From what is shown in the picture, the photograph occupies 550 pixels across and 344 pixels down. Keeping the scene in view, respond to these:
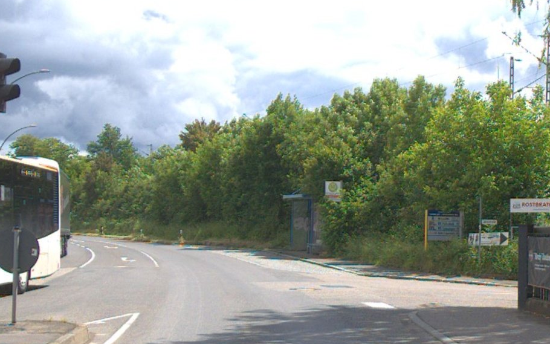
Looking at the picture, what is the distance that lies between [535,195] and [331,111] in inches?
831

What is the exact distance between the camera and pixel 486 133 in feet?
118

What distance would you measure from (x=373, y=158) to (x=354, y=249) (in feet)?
18.7

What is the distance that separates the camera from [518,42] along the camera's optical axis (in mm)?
18642

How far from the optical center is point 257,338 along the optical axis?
42.2ft

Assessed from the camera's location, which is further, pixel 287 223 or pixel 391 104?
pixel 287 223

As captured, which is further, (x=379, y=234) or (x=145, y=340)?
(x=379, y=234)

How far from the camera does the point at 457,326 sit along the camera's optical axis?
1393cm

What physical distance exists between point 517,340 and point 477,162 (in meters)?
24.2

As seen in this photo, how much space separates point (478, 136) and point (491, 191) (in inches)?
87.1

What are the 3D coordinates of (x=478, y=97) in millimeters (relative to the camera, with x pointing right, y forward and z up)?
(7293, 34860, 2538)

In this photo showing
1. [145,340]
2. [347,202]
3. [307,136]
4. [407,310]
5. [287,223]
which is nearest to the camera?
[145,340]

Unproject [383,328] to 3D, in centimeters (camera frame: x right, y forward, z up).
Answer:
(157, 1396, -216)

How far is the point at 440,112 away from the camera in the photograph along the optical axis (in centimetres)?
3816

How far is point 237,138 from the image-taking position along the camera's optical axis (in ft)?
249

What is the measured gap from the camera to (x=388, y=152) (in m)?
46.8

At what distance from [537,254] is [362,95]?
35973 mm

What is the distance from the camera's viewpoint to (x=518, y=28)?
18.6m

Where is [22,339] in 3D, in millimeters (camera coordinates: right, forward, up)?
(-2889, 11274, -1830)

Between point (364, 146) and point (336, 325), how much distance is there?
33521mm

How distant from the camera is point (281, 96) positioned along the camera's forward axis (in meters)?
63.6

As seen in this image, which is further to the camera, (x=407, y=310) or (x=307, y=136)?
(x=307, y=136)

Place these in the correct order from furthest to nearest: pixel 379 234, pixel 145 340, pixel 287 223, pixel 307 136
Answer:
pixel 287 223
pixel 307 136
pixel 379 234
pixel 145 340
